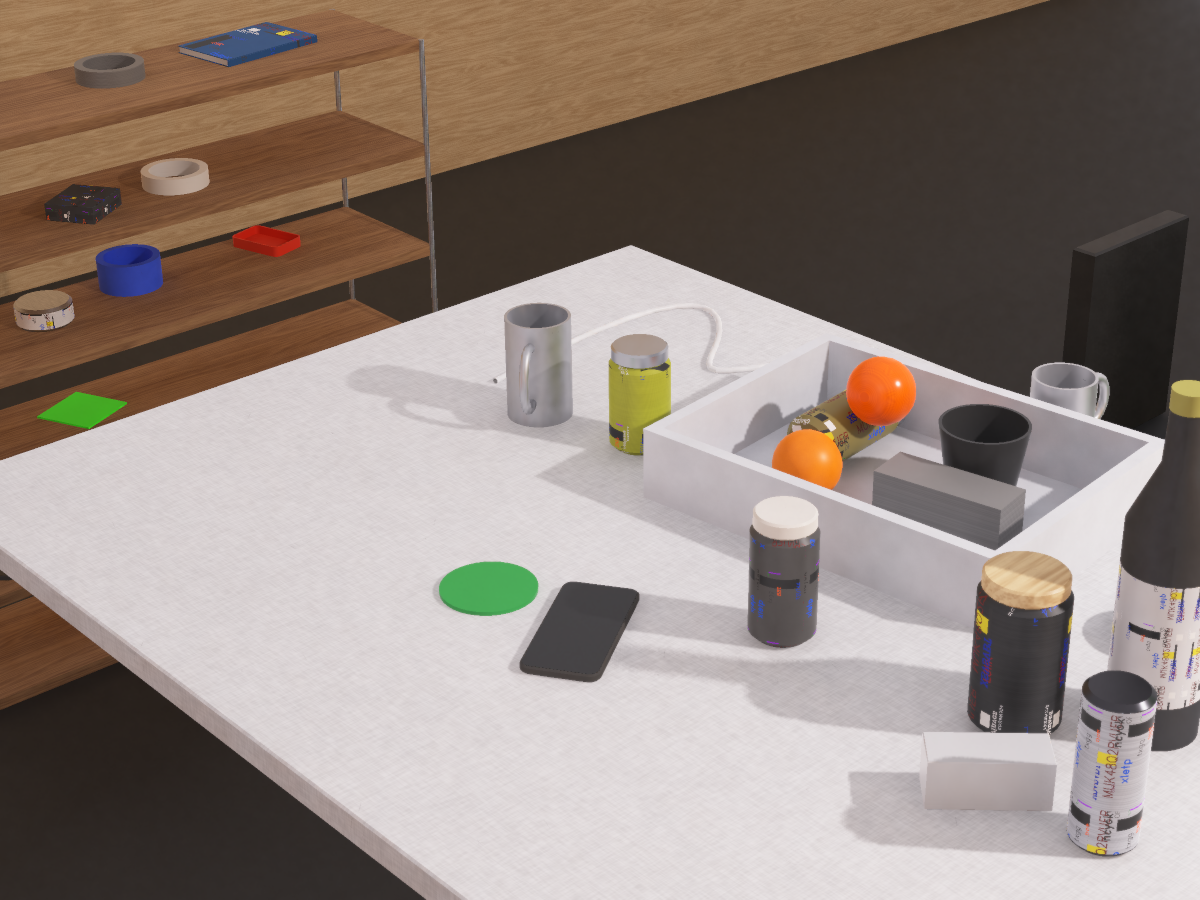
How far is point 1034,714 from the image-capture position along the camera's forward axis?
5.447 ft

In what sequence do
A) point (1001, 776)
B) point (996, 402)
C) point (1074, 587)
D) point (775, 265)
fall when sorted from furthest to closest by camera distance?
point (775, 265), point (996, 402), point (1074, 587), point (1001, 776)

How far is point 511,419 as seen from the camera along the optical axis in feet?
7.264

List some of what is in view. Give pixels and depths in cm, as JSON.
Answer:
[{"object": "block", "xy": [950, 499], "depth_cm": 193.6}]

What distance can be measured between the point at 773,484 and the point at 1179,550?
0.450m

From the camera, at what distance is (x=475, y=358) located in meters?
2.358

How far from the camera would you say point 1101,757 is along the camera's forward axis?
1.507 metres

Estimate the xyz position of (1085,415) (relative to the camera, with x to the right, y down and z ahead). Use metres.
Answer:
(0.472, -0.034, 2.038)

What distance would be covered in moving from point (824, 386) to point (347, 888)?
39.51 inches

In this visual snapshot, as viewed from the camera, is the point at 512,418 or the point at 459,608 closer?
the point at 459,608

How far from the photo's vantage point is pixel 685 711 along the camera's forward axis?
1.724 m

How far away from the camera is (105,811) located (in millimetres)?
2901

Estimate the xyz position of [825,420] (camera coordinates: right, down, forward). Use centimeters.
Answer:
(22.2, -2.9, 206.5)

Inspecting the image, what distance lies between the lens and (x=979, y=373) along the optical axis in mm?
4150

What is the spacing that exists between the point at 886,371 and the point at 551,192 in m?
3.150

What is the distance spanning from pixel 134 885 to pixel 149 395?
0.843 metres

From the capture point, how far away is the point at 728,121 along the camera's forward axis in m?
5.597

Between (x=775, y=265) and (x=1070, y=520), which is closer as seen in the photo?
(x=1070, y=520)
